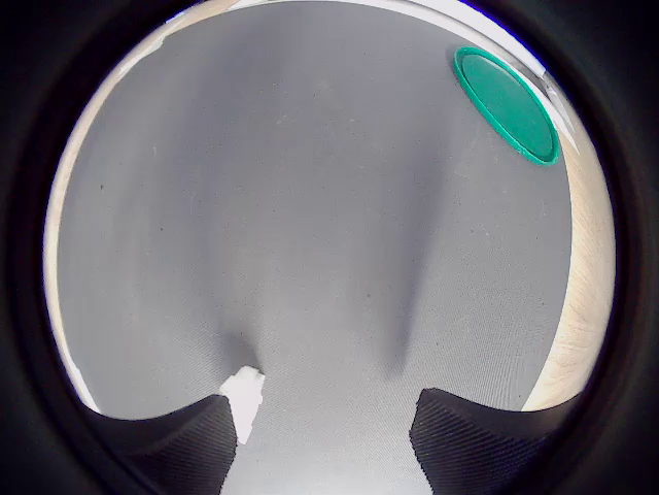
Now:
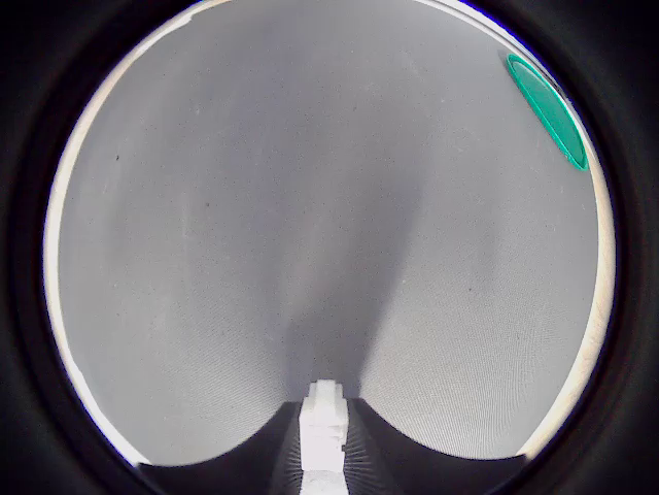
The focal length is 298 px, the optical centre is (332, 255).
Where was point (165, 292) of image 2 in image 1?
[138, 295]
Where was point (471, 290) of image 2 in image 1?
[371, 296]
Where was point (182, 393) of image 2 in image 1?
[153, 376]
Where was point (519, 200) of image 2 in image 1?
[434, 208]
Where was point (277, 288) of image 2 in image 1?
[209, 292]
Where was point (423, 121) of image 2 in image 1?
[329, 143]
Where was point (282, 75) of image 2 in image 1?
[217, 114]
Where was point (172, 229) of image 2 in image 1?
[141, 247]
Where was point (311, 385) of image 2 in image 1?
[239, 370]
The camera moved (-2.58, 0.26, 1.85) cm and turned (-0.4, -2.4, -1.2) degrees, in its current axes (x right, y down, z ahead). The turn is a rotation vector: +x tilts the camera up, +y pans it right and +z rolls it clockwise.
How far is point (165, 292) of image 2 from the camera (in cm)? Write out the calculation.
Same point in image 1: (138, 295)
Lens distortion: too large to triangulate
Estimated depth ≈ 8.3 cm
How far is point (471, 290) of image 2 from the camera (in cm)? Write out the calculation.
Same point in image 1: (371, 296)
Lens distortion: too large to triangulate
Estimated depth ≈ 8.0 cm
